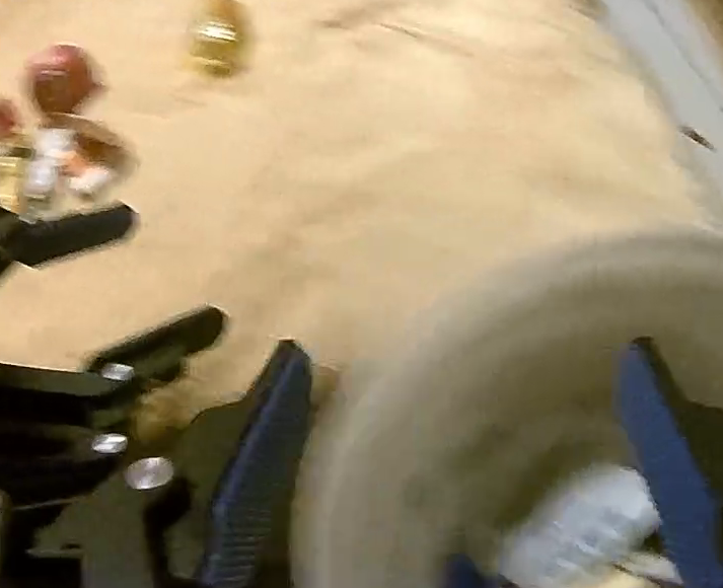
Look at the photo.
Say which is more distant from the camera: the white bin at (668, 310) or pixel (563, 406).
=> Pixel (563, 406)
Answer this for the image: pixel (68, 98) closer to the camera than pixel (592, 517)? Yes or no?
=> No
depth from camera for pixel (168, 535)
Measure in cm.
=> Around 8.5 centimeters
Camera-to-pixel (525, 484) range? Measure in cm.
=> Around 34.7 centimeters
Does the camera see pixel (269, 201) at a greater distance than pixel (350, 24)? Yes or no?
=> No
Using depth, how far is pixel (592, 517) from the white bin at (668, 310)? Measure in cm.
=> Around 14.3 centimeters
